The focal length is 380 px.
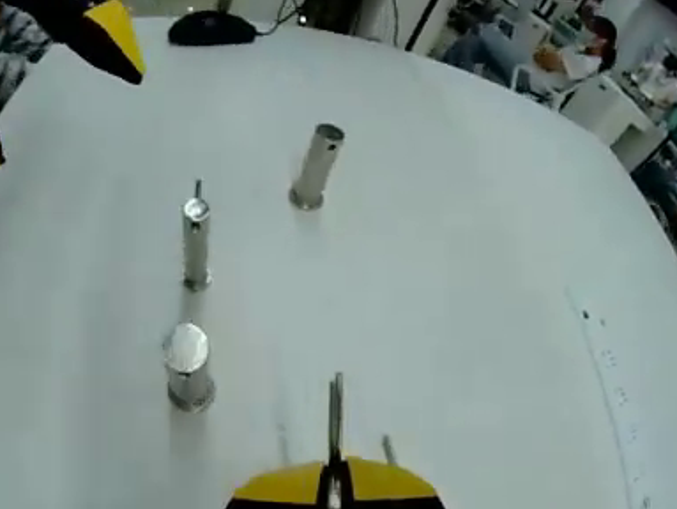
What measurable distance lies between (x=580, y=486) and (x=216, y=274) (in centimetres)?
32.5

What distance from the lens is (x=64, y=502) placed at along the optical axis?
117 millimetres

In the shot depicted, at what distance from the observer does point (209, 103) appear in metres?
0.319

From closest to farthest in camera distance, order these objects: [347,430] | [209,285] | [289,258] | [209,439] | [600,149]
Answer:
[209,439], [347,430], [209,285], [289,258], [600,149]

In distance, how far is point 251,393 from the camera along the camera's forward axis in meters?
0.188

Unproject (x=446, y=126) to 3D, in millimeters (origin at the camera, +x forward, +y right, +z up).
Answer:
(437, 134, 162)

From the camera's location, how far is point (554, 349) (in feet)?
0.934

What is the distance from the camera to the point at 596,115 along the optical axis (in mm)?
2521

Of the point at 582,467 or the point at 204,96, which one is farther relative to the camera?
the point at 204,96

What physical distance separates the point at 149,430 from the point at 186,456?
0.024m

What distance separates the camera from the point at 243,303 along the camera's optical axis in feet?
0.714

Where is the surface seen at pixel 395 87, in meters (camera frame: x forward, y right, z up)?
(0.452, 0.074, 0.219)

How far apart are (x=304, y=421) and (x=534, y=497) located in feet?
0.591

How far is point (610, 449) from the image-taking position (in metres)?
0.244

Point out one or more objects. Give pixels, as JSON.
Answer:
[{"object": "cotter pin", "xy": [333, 403]}]

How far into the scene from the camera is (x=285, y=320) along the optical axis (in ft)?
0.723

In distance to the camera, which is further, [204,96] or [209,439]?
[204,96]

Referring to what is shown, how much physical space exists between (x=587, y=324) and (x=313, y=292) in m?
0.293
